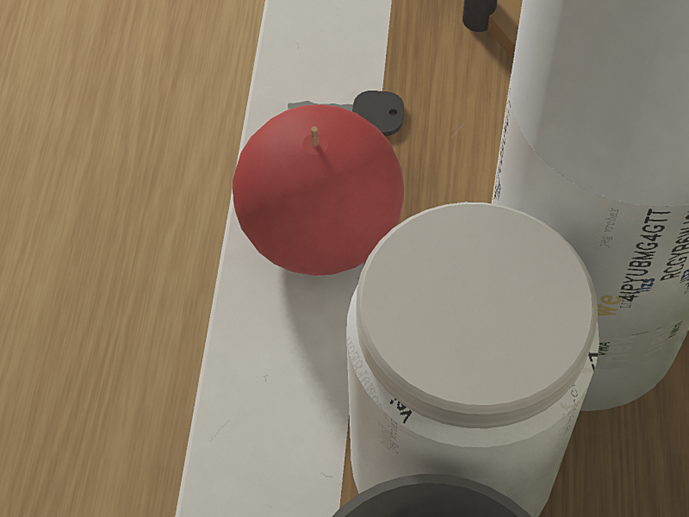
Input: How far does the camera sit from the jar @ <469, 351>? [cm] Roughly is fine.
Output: About 38 centimetres.
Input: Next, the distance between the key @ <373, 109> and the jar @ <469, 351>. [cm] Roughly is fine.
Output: About 24 centimetres.
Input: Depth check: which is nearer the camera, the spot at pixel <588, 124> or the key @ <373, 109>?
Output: The spot at pixel <588, 124>.
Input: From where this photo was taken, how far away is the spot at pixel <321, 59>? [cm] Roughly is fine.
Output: About 61 centimetres.
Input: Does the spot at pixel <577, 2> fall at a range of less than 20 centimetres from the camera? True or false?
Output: False.
